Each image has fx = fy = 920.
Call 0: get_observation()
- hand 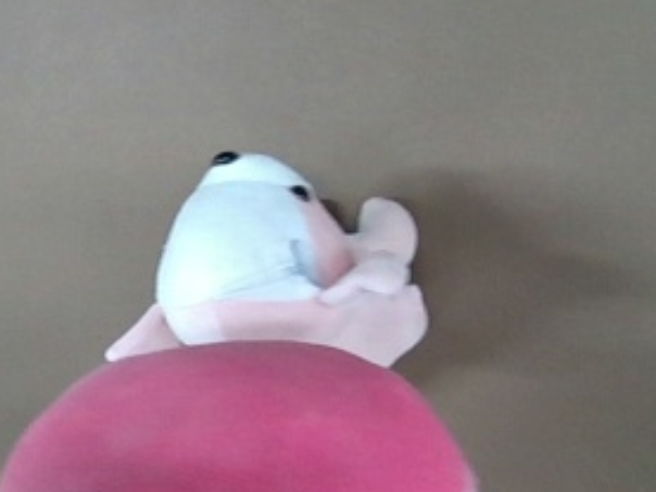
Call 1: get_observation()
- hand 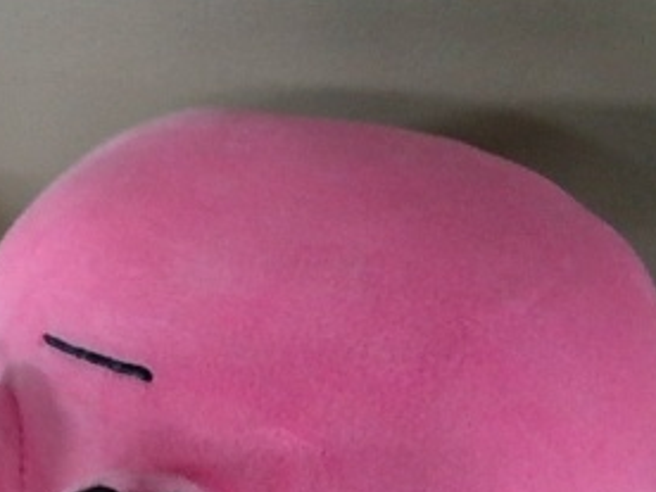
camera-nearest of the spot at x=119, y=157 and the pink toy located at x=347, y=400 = The pink toy located at x=347, y=400
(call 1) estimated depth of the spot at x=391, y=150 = 0.25 meters
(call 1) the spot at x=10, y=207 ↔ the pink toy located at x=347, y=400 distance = 0.29 meters
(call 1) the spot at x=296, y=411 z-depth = 0.18 meters
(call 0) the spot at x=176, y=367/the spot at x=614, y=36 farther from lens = The spot at x=614, y=36
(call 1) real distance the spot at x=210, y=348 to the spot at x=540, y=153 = 0.17 meters
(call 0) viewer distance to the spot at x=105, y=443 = 0.25 meters
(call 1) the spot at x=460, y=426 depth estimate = 0.19 meters
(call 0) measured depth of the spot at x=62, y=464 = 0.24 meters
